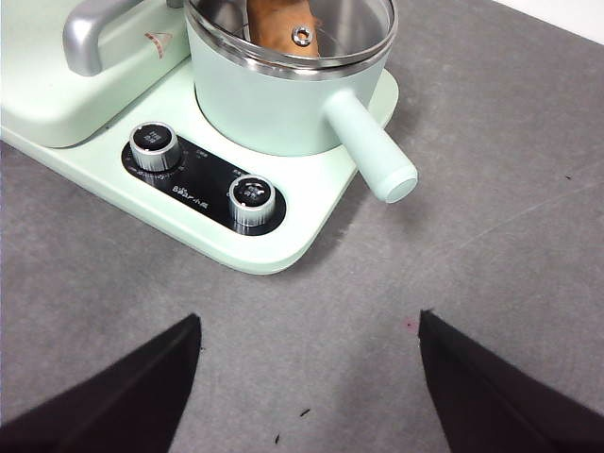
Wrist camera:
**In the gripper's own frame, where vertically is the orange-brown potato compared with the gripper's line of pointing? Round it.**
up by 10 cm

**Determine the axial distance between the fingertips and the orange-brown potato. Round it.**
24 cm

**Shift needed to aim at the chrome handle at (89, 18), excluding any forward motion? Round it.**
left by 16 cm, then up by 10 cm

